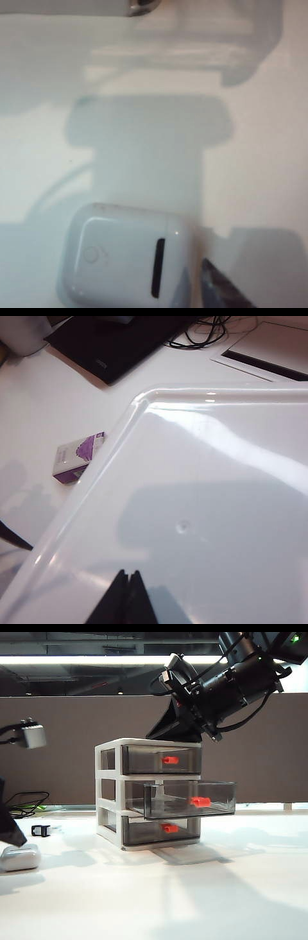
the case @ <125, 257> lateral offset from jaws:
12mm right
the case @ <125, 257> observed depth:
113mm
